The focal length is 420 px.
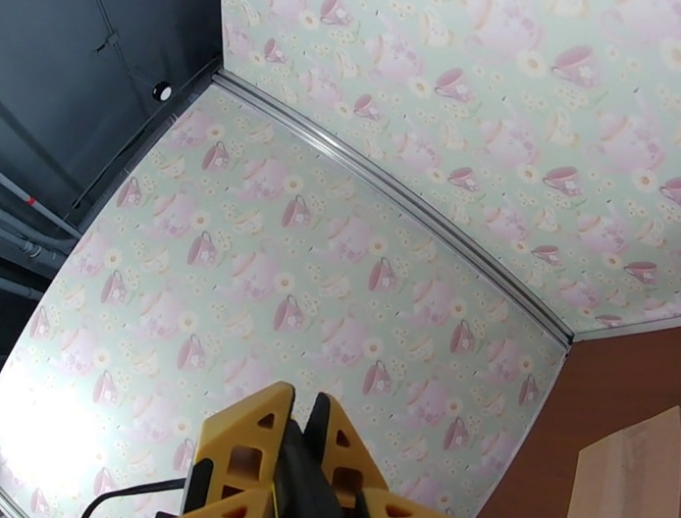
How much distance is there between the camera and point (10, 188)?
6.463ft

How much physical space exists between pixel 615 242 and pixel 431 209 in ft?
1.24

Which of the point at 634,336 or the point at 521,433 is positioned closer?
the point at 634,336

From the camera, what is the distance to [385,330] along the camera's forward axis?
756mm

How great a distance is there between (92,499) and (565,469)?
84.8 centimetres

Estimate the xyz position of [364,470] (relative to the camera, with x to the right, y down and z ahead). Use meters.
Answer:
(0.008, 0.066, 0.117)

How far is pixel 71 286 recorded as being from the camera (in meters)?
0.68

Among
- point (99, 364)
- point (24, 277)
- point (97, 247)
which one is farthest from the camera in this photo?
point (24, 277)

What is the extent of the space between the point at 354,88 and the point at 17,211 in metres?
2.84

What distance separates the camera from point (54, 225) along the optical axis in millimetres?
2594

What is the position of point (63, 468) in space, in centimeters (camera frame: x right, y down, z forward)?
(-53.7, 39.5, 57.9)

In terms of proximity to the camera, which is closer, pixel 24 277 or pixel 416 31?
pixel 416 31

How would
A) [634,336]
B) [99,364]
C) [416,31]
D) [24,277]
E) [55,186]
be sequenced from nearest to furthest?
[416,31] → [634,336] → [99,364] → [24,277] → [55,186]

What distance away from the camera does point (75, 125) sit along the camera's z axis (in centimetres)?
269.4

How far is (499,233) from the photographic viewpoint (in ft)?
2.38

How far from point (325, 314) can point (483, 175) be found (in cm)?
37.0

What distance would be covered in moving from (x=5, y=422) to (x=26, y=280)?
2450 millimetres

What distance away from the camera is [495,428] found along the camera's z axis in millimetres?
743

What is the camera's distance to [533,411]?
0.76m

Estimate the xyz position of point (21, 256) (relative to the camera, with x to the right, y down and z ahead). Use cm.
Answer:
(-231.2, -7.4, 231.2)

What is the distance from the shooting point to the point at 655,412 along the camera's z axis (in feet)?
1.35

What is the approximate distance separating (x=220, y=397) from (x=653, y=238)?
75.1 cm

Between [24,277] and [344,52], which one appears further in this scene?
[24,277]
